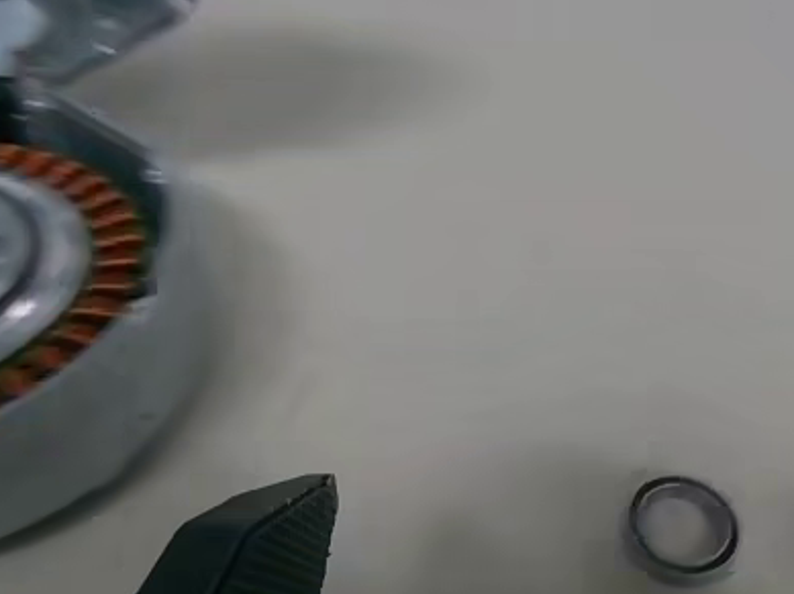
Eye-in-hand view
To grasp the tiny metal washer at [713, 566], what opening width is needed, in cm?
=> Looks like 1.9 cm.
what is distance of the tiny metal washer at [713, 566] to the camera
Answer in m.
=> Looks like 0.133 m.
